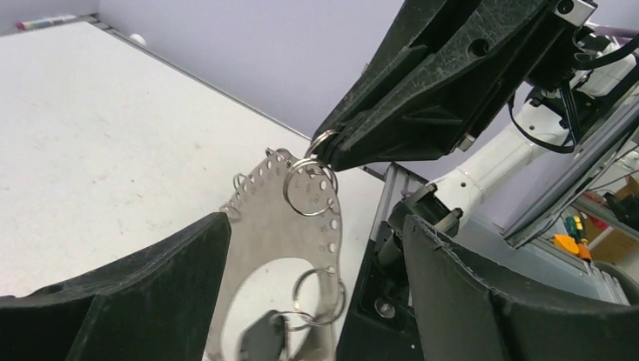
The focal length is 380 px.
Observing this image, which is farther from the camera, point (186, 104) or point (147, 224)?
point (186, 104)

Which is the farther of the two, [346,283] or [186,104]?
[186,104]

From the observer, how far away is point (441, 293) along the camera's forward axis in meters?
0.097

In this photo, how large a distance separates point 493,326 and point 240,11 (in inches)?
31.43

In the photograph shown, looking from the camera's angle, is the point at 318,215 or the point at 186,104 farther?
the point at 186,104

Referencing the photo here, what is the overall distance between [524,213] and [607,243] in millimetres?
2090

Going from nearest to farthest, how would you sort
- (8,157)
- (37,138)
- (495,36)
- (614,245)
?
(495,36) → (8,157) → (37,138) → (614,245)

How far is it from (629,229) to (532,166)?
729 mm

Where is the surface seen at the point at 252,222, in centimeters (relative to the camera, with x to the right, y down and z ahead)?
(-3.1, 2.0, 17.9)

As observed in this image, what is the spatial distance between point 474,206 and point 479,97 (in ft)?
1.080

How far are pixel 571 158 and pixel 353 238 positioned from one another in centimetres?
45.0

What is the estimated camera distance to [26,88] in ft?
1.868

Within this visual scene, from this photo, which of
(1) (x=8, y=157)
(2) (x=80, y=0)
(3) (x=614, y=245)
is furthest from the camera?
(3) (x=614, y=245)

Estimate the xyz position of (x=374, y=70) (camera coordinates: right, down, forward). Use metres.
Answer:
(0.025, -0.050, 0.169)

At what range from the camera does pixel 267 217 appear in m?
0.175

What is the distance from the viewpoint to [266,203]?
0.173m

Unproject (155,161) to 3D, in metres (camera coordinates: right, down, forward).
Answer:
(-0.242, -0.028, 0.559)

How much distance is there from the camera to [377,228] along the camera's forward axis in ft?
2.094

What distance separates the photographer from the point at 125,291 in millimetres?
76

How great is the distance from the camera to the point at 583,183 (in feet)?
2.249

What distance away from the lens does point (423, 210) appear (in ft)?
1.588

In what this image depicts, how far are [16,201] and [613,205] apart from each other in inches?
60.03

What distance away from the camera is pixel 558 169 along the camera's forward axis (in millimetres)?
710
